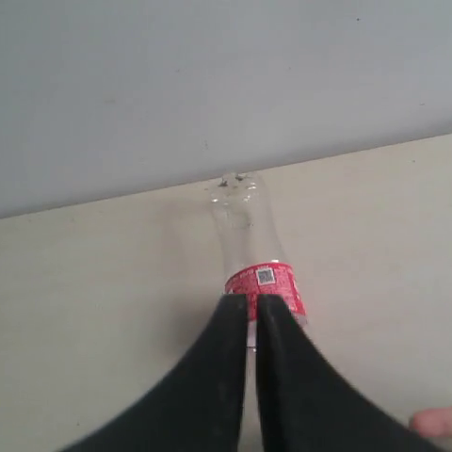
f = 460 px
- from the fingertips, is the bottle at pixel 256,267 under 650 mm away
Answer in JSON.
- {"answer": true}
